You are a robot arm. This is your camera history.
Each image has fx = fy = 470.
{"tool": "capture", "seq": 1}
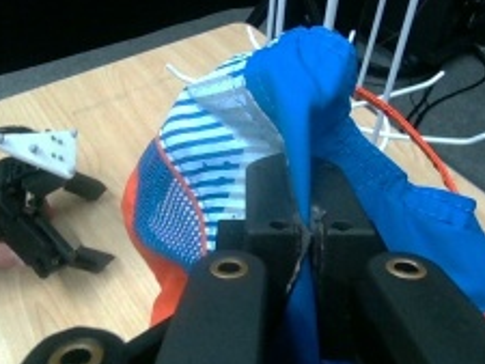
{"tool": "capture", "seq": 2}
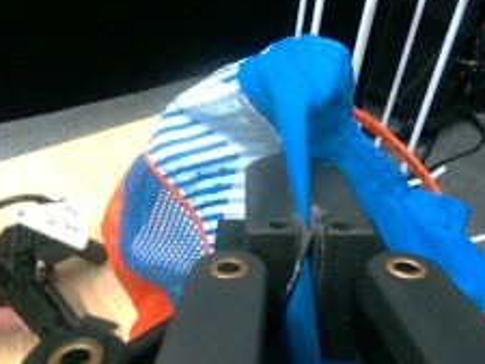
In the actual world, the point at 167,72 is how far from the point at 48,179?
Roughly 133.6 centimetres in a straight line.
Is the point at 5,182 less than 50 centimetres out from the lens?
no
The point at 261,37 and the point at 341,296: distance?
210.7 centimetres or so.
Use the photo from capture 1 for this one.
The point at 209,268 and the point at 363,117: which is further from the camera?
It would be the point at 363,117.
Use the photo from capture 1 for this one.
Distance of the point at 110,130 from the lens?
I'd estimate 60.1 centimetres.
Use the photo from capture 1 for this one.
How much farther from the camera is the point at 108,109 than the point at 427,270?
About 56.0 centimetres further away.
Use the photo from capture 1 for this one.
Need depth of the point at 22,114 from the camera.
Maybe 61.2 centimetres.
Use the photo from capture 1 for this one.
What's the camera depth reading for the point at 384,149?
Its depth is about 59.8 centimetres.
